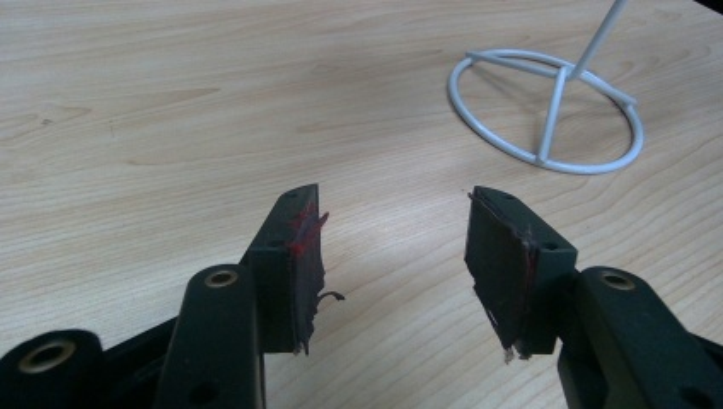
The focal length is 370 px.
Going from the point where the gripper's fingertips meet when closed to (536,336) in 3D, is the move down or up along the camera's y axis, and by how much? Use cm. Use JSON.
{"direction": "down", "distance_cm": 2.1}

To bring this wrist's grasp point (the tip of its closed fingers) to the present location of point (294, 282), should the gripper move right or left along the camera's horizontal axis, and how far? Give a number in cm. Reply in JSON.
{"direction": "left", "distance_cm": 2.4}

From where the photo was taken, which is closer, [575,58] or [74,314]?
[74,314]

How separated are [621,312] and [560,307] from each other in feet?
0.054

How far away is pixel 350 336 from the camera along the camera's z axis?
0.482 feet

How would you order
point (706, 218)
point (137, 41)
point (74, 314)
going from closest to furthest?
point (74, 314)
point (706, 218)
point (137, 41)

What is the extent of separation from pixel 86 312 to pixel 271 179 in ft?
0.315

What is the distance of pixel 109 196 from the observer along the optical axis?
0.175m

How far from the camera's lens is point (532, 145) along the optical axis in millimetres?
235

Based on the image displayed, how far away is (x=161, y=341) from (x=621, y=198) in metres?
0.241

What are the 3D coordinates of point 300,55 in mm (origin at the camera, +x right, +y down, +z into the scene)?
(-45, -110, 271)

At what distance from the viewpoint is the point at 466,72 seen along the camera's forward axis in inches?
11.12

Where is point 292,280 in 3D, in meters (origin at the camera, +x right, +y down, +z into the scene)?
(-0.014, 0.015, 0.076)

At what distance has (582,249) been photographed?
0.616ft

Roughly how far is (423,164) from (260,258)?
0.504 ft

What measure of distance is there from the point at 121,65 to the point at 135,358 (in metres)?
0.242

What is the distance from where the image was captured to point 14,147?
7.38 inches

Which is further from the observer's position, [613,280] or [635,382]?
[613,280]

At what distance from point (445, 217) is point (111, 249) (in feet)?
0.509

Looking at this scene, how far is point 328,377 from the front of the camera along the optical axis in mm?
137

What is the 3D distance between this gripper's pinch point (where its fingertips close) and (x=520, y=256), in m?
0.043

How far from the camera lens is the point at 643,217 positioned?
0.680 ft

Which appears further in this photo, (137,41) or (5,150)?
(137,41)

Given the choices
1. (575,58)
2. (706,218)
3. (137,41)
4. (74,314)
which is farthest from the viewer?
(575,58)

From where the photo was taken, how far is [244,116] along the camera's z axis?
0.729ft

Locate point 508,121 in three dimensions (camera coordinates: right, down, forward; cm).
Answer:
(9.9, -5.6, 24.9)

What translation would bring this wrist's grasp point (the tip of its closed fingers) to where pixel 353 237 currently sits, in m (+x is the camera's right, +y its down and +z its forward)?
(-0.013, 0.008, 0.063)
